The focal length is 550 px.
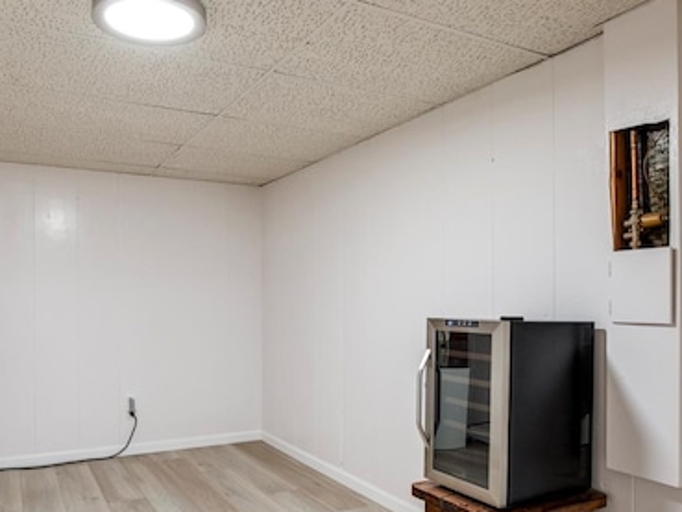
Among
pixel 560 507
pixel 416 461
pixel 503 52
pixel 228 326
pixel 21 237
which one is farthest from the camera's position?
pixel 228 326

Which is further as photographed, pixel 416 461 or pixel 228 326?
pixel 228 326

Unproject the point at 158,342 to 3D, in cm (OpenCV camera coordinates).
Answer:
(-156, 74, 442)

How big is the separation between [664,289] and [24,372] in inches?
157

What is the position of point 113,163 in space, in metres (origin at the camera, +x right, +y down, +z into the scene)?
(-1.74, -0.71, 4.03)

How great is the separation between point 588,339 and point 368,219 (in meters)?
1.66

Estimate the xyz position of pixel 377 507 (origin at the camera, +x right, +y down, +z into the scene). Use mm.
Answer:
(217, 1559, 3351)

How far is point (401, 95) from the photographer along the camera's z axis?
298 centimetres

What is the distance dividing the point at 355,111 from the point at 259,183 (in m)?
1.95

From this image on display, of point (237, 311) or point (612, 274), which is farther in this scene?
point (237, 311)

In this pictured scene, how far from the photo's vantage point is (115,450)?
13.5ft

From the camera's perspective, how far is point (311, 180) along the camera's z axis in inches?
169

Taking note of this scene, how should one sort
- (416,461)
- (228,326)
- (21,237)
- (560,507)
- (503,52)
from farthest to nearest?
(228,326)
(21,237)
(416,461)
(503,52)
(560,507)

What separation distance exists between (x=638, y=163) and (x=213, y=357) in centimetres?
350

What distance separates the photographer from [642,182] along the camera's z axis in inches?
87.7

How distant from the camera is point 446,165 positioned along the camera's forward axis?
3.14 metres

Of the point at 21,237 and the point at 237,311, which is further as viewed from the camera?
the point at 237,311

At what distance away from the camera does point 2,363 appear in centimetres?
373

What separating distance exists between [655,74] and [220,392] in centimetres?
376

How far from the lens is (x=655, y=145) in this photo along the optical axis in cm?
222

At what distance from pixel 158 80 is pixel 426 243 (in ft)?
5.47

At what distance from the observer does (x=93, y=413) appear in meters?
4.05

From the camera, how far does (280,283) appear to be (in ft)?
15.3
